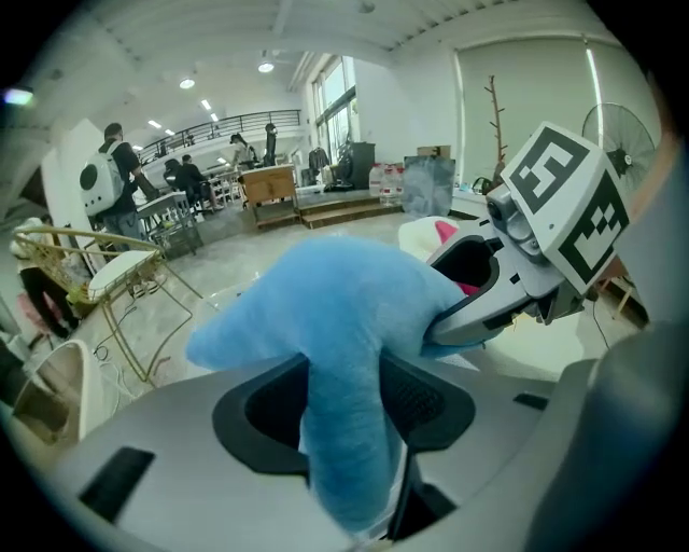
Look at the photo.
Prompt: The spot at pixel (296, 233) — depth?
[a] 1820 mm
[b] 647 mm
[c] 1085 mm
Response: [a]

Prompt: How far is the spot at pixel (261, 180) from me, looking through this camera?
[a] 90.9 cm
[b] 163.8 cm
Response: [b]

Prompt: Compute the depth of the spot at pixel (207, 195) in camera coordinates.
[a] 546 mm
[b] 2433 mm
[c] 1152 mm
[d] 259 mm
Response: [b]

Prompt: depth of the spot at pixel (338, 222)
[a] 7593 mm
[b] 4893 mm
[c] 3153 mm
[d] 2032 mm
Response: [d]

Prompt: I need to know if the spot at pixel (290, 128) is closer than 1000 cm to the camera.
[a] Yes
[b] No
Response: [a]

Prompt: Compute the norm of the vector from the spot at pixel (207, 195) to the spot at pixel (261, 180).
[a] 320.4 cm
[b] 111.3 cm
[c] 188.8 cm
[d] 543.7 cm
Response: [c]

